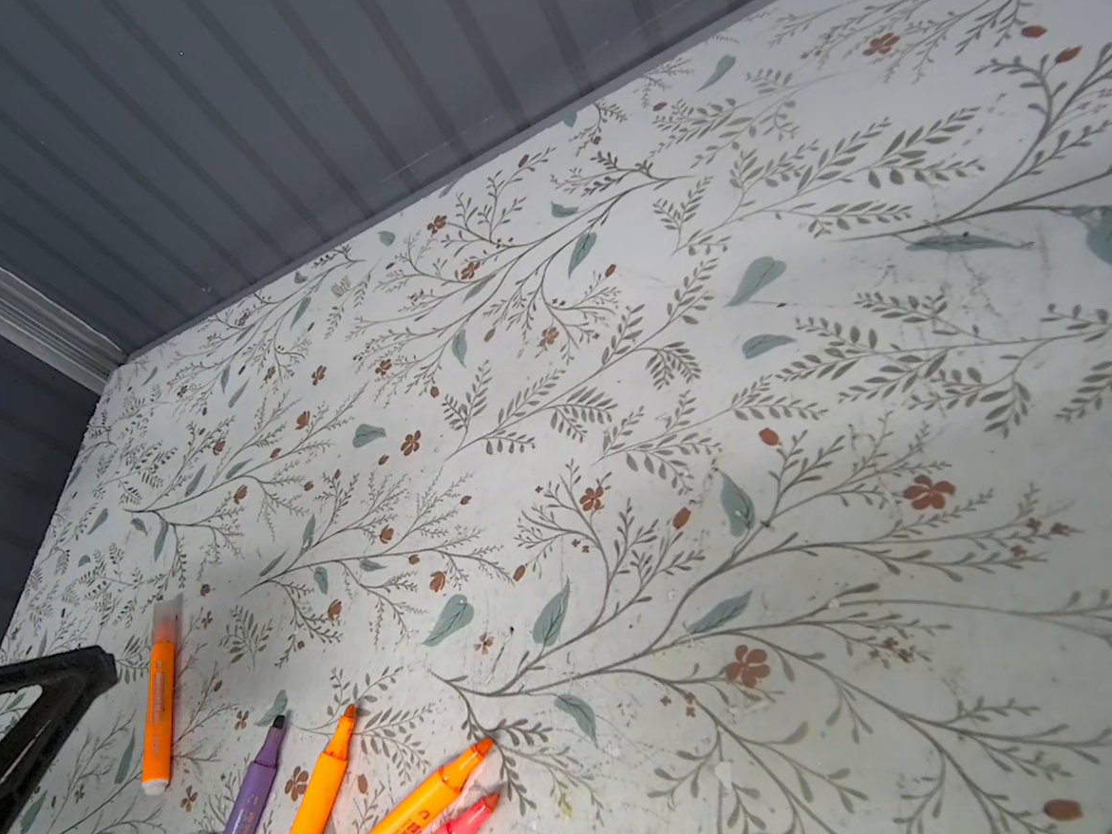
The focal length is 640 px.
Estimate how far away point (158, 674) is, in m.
0.441
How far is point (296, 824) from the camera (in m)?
0.324
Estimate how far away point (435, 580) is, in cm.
35.8
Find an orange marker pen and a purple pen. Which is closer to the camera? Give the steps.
Orange marker pen: at (166, 615), depth ≈ 49.2 cm
Purple pen: at (255, 789), depth ≈ 35.3 cm
Compare the depths: 35.3 < 49.2
Closer to the camera: purple pen
